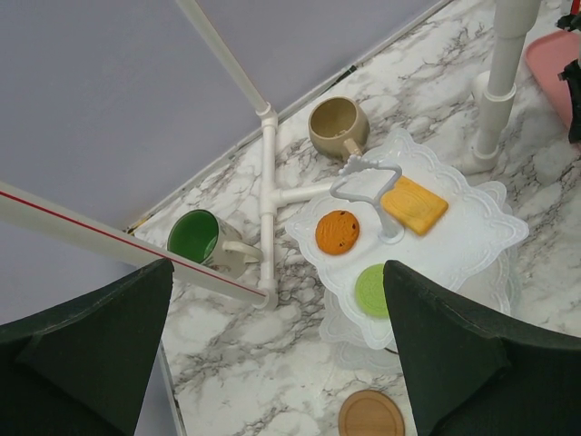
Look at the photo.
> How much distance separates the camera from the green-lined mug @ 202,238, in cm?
About 63.3 cm
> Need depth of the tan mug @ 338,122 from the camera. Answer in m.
About 0.627 m
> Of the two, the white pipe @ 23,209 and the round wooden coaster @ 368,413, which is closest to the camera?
The white pipe
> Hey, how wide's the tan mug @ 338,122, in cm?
About 10.0 cm
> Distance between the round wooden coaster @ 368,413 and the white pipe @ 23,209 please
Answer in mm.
About 469 mm
